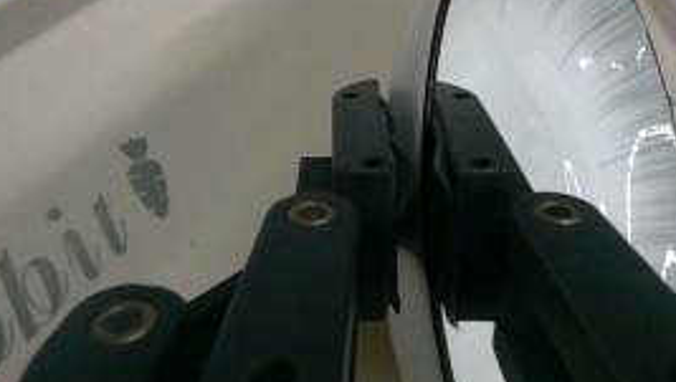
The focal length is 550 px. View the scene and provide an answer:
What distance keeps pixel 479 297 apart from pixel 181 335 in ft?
0.15

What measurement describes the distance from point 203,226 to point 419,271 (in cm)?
7.1

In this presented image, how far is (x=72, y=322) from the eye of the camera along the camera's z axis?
61 millimetres

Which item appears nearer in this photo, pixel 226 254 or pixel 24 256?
pixel 24 256

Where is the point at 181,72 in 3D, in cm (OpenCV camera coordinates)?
(-4.2, -3.2, 14.7)

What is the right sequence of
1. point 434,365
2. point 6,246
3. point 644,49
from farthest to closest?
point 644,49, point 6,246, point 434,365

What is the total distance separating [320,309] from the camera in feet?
0.20

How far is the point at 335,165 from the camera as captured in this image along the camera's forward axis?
0.09 meters

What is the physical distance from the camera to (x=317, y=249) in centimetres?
7.0

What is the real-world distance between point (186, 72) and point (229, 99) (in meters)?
0.01

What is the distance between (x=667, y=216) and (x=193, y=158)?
0.571ft

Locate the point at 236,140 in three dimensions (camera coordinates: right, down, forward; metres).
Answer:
(-0.028, -0.014, 0.151)

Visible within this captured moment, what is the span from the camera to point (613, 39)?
0.627 feet

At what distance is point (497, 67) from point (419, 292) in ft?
0.36

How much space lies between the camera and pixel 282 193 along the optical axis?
156mm

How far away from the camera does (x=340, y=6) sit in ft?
0.58

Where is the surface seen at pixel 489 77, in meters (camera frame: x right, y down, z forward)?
(0.049, -0.037, 0.173)

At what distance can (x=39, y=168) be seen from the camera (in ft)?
0.41

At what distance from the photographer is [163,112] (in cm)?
14.2

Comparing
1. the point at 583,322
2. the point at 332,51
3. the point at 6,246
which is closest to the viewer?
the point at 583,322

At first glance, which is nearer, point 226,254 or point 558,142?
point 226,254

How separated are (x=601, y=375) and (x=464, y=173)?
0.115 ft
